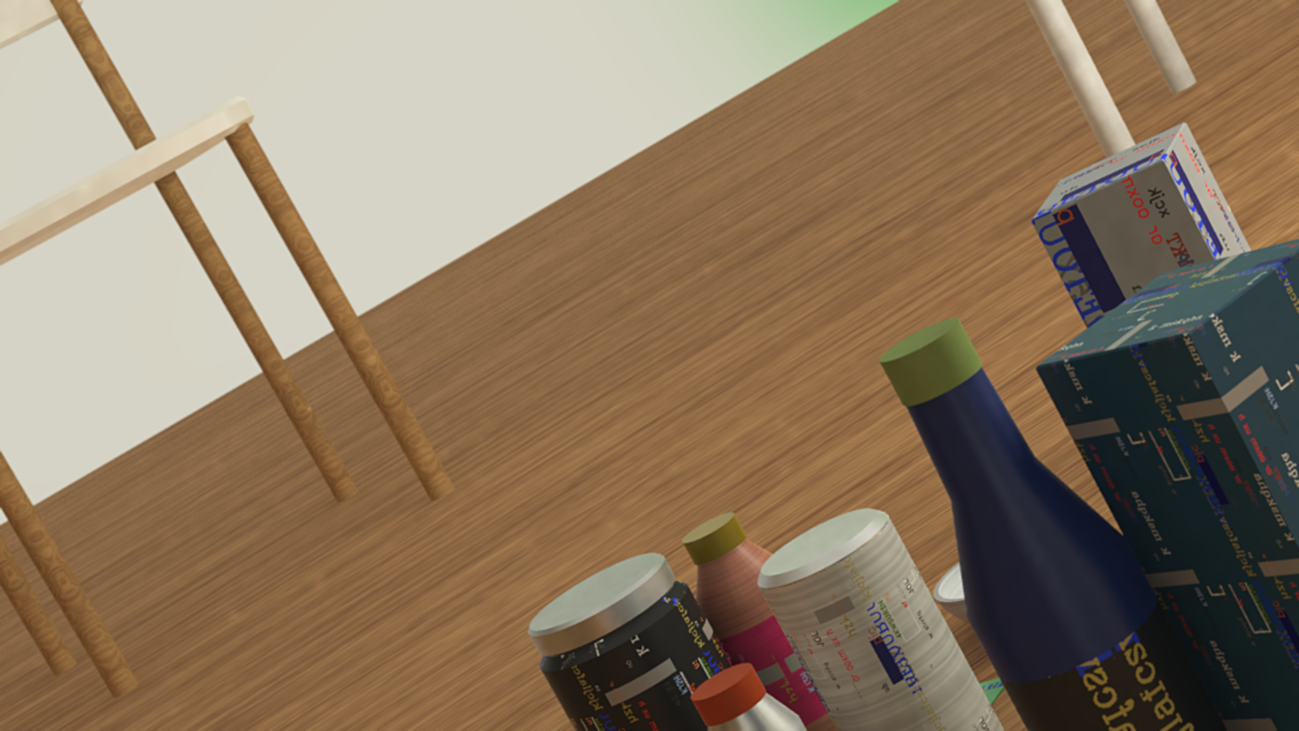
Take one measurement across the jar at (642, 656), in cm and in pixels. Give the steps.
Real size: about 8.1 cm
Edges: (560, 702), (707, 621)
Apparent size = sqrt((707 - 560)^2 + (702 - 621)^2) = 168 px
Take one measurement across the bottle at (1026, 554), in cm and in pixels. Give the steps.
Real size: about 5.2 cm
Edges: (963, 589), (1100, 515)
Apparent size = sqrt((1100 - 963)^2 + (589 - 515)^2) = 156 px
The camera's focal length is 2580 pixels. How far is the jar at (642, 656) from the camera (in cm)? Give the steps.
Distance from the camera = focal length * real size / apparent size = 2580 * 8.1 / 168 = 124.4 cm
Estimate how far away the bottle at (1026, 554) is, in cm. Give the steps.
Distance from the camera = focal length * real size / apparent size = 2580 * 5.2 / 156 = 86.0 cm
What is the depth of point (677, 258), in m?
3.578
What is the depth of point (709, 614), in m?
1.286
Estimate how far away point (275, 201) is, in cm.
262.6
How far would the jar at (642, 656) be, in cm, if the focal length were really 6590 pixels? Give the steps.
Distance from the camera = focal length * real size / apparent size = 6590 * 8.1 / 168 = 317.7 cm
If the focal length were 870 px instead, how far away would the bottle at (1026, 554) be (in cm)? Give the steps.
Distance from the camera = focal length * real size / apparent size = 870 * 5.2 / 156 = 29.0 cm
